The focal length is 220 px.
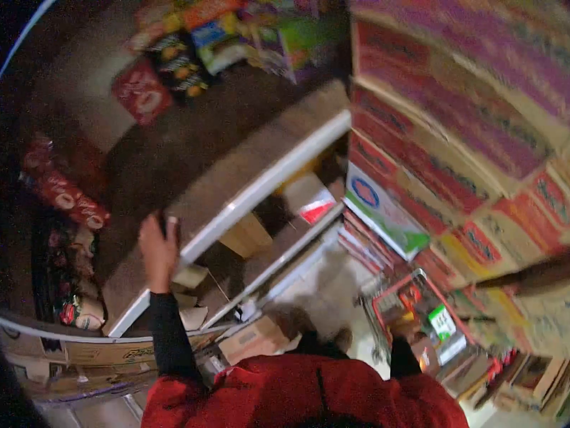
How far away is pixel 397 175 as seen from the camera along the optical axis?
0.41 m

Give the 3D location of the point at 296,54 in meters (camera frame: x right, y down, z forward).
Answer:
(0.017, -0.372, 0.415)

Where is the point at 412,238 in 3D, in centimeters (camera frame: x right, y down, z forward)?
(36.2, 7.3, 54.8)

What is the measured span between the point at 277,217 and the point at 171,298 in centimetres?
55.9

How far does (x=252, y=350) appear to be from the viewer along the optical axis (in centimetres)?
97.1

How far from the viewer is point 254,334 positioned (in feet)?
3.51

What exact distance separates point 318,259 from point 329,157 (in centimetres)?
67.6

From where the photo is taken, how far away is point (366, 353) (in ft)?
3.42

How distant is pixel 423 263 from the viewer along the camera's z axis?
0.63 meters

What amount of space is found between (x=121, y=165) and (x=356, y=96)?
61.3cm

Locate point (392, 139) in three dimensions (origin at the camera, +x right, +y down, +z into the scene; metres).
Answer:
(0.202, -0.141, 0.361)

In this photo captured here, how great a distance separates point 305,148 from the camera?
0.41 metres

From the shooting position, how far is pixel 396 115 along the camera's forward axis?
298 millimetres

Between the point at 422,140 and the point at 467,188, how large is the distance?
0.11m

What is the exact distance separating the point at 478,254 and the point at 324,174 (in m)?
0.62

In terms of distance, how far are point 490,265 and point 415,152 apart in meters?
0.36

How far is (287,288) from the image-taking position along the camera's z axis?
1297 millimetres

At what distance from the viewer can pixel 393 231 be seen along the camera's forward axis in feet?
2.02
